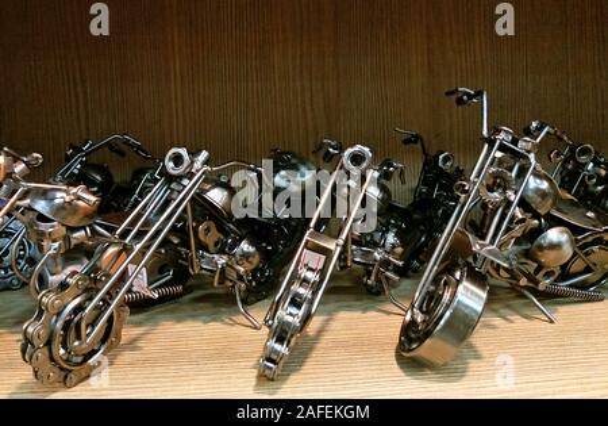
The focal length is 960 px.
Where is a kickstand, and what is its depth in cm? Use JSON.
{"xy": [537, 303], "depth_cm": 43.5}
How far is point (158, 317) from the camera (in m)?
0.444
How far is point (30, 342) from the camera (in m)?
0.357
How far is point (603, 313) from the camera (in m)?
0.438
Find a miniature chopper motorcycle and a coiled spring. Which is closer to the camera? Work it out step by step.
Miniature chopper motorcycle: at (138, 250), depth ~ 39.0 cm
Coiled spring: at (158, 292), depth ~ 44.3 cm
Depths: 39.0 < 44.3
Answer: miniature chopper motorcycle
